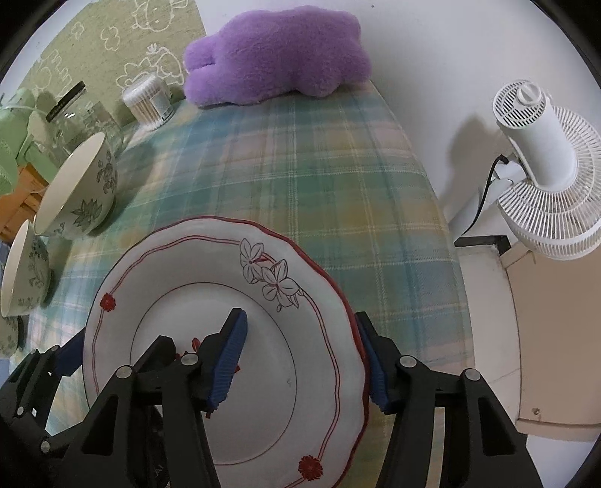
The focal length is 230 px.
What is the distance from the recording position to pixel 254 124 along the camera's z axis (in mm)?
206

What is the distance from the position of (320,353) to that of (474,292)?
3.374ft

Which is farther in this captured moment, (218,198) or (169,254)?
(218,198)

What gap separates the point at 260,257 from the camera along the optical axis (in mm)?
115

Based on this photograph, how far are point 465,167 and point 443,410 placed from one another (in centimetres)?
55.8

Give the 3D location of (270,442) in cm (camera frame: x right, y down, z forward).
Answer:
(-1.5, 10.0, 9.5)

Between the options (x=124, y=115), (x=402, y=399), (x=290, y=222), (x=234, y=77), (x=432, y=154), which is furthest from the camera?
(x=432, y=154)

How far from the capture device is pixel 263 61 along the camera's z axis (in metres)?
0.18

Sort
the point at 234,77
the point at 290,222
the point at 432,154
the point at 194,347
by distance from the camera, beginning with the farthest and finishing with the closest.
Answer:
the point at 432,154 → the point at 234,77 → the point at 290,222 → the point at 194,347

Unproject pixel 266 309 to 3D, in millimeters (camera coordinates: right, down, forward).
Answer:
(-17, 28, 120)

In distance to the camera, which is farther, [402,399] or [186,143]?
[186,143]

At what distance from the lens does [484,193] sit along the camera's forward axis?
0.28 metres

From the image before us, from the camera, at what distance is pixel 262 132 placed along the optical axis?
0.20 meters

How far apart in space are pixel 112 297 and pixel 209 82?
9.55 inches

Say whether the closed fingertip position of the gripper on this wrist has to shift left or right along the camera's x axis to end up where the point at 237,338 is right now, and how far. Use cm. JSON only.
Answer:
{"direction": "left", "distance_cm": 3.0}

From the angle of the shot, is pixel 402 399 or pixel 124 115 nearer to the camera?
pixel 402 399

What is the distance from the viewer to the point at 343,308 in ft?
0.31

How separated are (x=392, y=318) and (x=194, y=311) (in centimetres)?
11.8

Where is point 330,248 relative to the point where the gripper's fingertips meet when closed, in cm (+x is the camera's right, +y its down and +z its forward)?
(1.9, -4.2, 1.3)

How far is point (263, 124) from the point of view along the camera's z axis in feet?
0.67

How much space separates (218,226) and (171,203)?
0.09 m

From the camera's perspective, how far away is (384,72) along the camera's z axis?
25.6 cm

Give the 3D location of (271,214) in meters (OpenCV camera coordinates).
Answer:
(-0.019, -0.030, 0.158)

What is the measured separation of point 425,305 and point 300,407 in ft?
0.30

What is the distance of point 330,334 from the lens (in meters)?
0.09

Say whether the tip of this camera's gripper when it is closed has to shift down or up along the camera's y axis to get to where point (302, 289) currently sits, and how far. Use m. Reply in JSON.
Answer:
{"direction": "up", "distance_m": 0.022}

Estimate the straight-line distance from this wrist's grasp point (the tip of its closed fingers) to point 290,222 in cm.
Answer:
6.4
